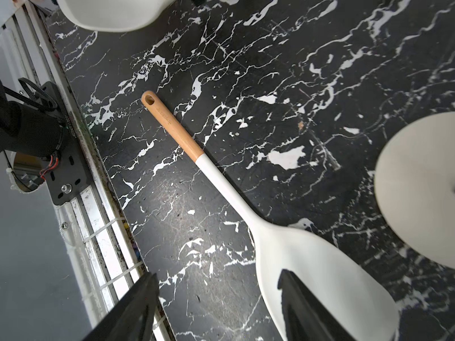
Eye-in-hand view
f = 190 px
Q: Given the gripper's current pointing direction, how far ahead of the fingertips is the spatula @ (356, 300)?
1. 2.3 centimeters 2. 4.9 centimeters
A: 2
Q: Is the spatula @ (356, 300) leftwards compared to the claw?
1. Yes 2. No
A: 2
Q: Estimate the vertical offset, in the tool frame, from the end-effector axis to the spatula @ (356, 300).
1. down 9.2 centimeters 2. up 9.2 centimeters
A: 1
